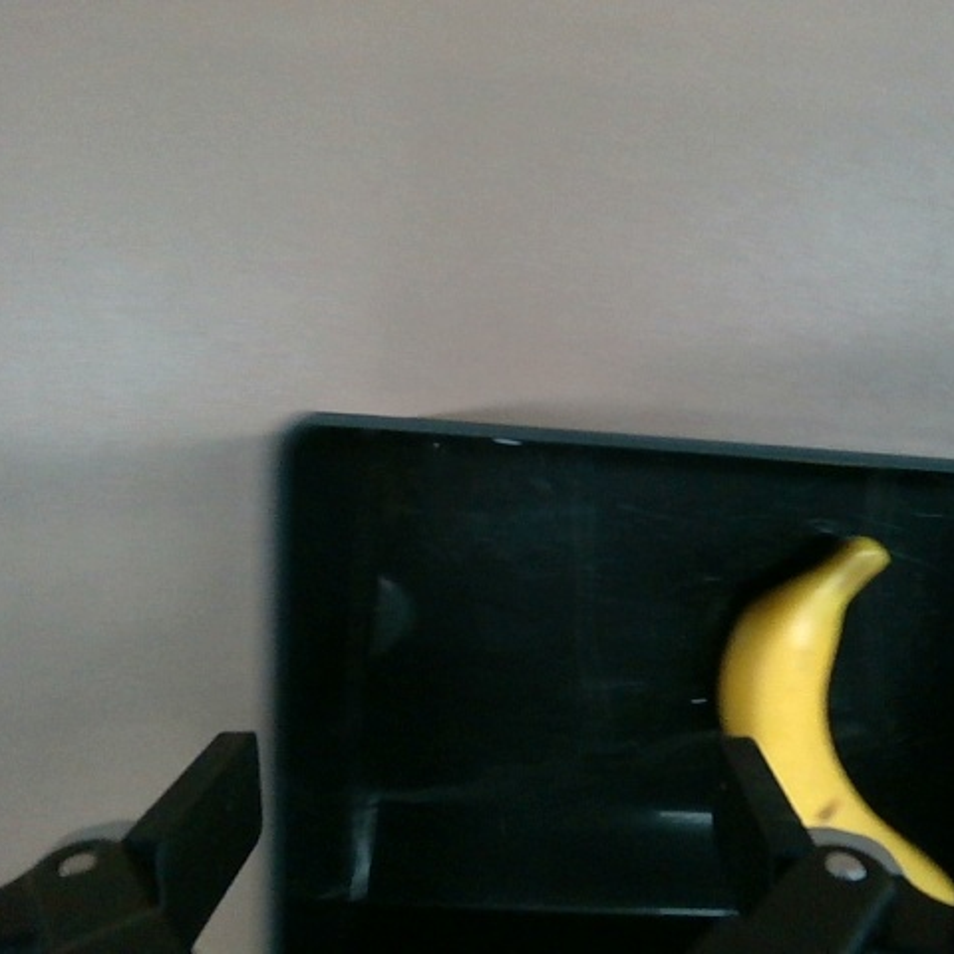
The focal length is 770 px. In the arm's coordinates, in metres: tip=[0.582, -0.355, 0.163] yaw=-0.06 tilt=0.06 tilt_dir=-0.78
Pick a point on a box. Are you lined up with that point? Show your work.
Box: pixel (489, 656)
Where the gripper would land: (494, 584)
Offset right in the picture ≈ -0.003 m
Offset up in the picture ≈ -0.032 m
Picture right, in the arm's axes = (cos(yaw), sin(yaw)) = (cos(-0.06), sin(-0.06)) = (0.998, -0.060)
Picture up, in the arm's axes = (-sin(yaw), cos(yaw)) = (0.060, 0.998)
Move = offset right × picture right + offset up × picture up = -0.003 × (0.998, -0.060) + (-0.032) × (0.060, 0.998) = (-0.005, -0.032) m
Target = tip + move = (0.582, -0.355) + (-0.005, -0.032) = (0.577, -0.387) m
Length of the move = √((-0.005)² + (-0.032)²) = 0.032 m
Lined up (within 0.02 m)? 0.032 ≥ 0.02, so no
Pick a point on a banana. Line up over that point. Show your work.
Banana: pixel (809, 698)
Where the gripper would land: (494, 584)
Offset right in the picture ≈ 0.123 m
Offset up in the picture ≈ -0.041 m
Picture right, in the arm's axes = (cos(yaw), sin(yaw)) = (cos(-0.06), sin(-0.06)) = (0.998, -0.060)
Picture up, in the arm's axes = (-sin(yaw), cos(yaw)) = (0.060, 0.998)
Move = offset right × picture right + offset up × picture up = 0.123 × (0.998, -0.060) + (-0.041) × (0.060, 0.998) = (0.120, -0.048) m
Target = tip + move = (0.582, -0.355) + (0.120, -0.048) = (0.702, -0.403) m
Length of the move = √(0.120² + (-0.048)²) = 0.129 m
Lined up before the move (within 0.02 m)? 0.129 ≥ 0.02, so no
